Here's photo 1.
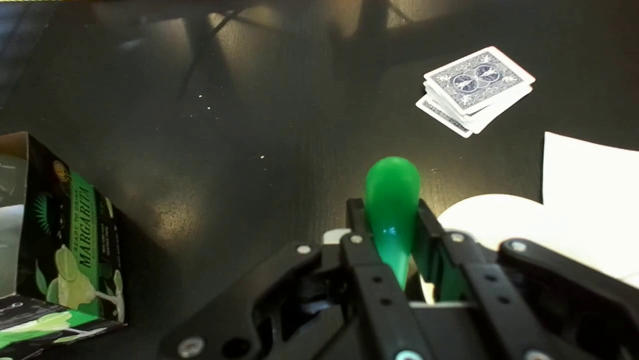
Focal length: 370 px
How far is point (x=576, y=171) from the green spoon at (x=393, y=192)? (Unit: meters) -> Approx. 0.269 metres
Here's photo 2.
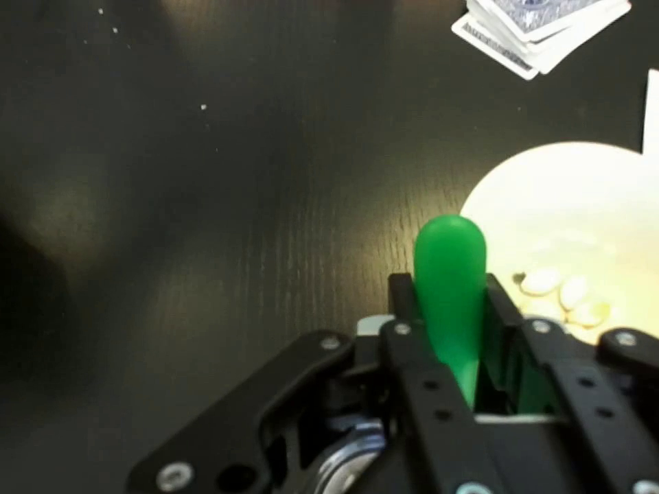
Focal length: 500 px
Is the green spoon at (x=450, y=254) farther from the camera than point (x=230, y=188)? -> No
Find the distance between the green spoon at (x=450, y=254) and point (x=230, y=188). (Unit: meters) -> Approx. 0.167 metres
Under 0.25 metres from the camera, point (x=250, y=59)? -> No
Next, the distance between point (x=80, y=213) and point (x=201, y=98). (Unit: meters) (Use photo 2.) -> Approx. 0.095 metres
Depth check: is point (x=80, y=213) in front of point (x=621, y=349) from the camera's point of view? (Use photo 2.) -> No
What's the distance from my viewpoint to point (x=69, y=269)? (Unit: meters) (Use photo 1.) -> Approx. 0.231 metres
